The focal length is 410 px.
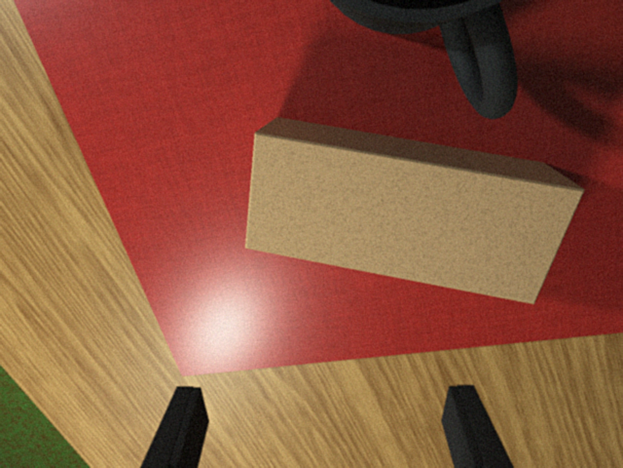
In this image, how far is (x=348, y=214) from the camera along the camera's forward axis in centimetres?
18.0

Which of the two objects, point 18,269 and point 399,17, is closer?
point 399,17

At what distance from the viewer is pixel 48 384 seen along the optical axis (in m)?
0.321

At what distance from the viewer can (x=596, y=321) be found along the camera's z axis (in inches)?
9.21

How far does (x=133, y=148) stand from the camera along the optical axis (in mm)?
231

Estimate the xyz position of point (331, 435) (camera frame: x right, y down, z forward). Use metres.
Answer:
(0.014, 0.146, 0.301)

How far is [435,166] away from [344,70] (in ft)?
0.229

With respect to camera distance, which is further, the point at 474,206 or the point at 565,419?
the point at 565,419

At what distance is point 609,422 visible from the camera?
0.263 metres

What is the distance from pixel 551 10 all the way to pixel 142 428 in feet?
1.226

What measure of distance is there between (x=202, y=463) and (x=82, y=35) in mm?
311

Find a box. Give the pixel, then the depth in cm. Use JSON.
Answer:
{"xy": [407, 208], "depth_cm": 17.6}

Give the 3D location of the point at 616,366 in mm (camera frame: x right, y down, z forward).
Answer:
(181, 78, 246)

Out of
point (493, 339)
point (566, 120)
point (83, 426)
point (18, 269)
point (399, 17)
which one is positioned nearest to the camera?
point (399, 17)

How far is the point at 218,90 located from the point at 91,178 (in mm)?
97

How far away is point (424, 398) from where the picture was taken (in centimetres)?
27.5

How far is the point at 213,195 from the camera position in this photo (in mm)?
235

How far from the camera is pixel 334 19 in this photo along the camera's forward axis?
0.628 ft
